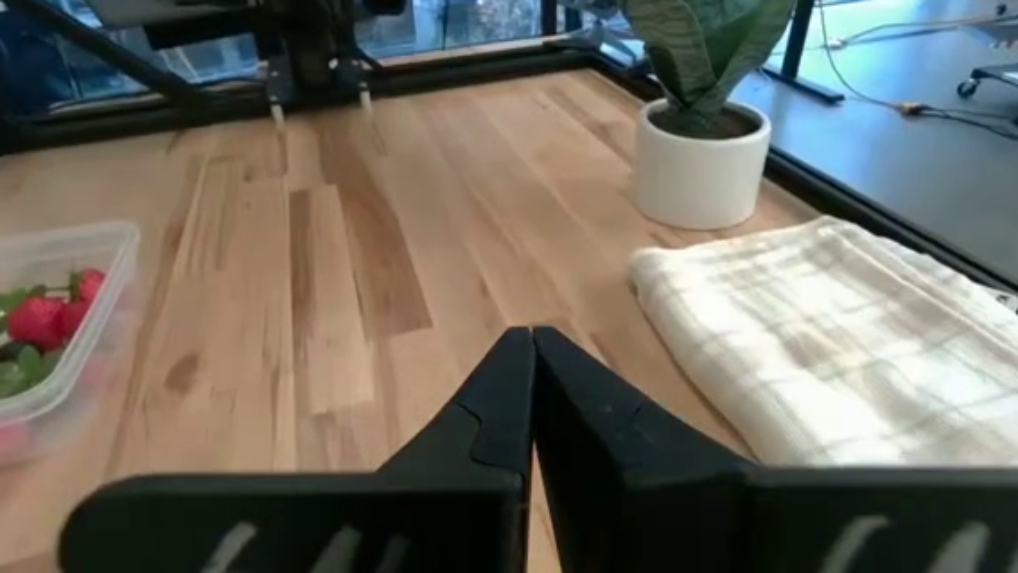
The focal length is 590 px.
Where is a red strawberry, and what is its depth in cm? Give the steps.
Location: (33, 320)
Edge pixels: (7, 321), (57, 325)
Size in the image = sqrt((57 - 7)**2 + (325 - 321)**2) = 50 px
Real size ~ 3.0 cm
Depth = focal length * real size / size in the image = 590 * 3.0 / 50 = 35.4 cm
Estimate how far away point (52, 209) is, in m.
0.54
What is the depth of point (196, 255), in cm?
46.0
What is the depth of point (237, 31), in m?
1.05
